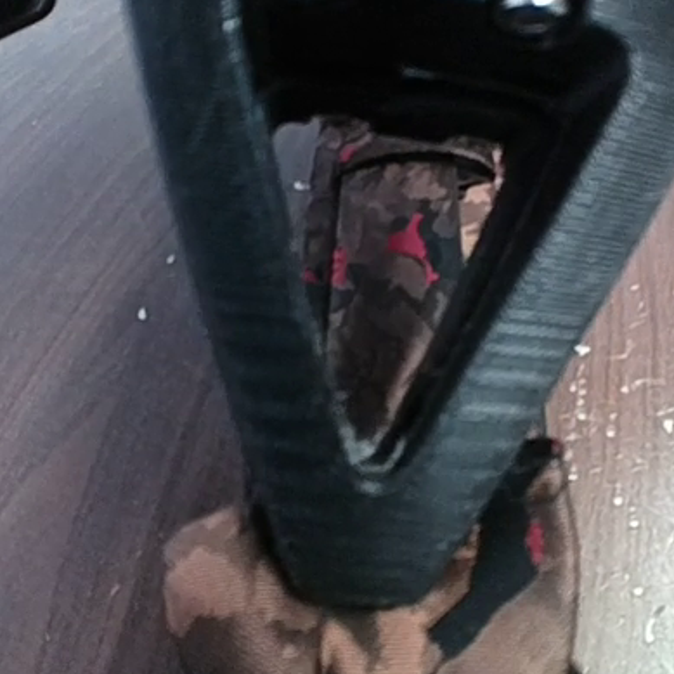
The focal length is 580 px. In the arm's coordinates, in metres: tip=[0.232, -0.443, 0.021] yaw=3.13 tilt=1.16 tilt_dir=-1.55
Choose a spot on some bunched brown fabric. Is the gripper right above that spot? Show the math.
Bunched brown fabric: pixel (340, 645)
Where the gripper would land: (394, 611)
Error right in the picture ≈ -0.004 m
Error up in the picture ≈ -0.013 m
Picture right, in the arm's axes = (cos(yaw), sin(yaw)) = (cos(3.13), sin(3.13)) = (-1.000, 0.012)
Picture up, in the arm's axes = (-sin(yaw), cos(yaw)) = (-0.012, -1.000)
Move = error right * picture right + error up * picture up = -0.004 * (-1.000, 0.012) + (-0.013) * (-0.012, -1.000) = (0.004, 0.013) m
Target = tip + move = (0.232, -0.443) + (0.004, 0.013) = (0.236, -0.430) m
Length of the move = sqrt(0.004^2 + 0.013^2) = 0.014 m
Lined up (within 0.02 m)? 0.014 < 0.02, so yes
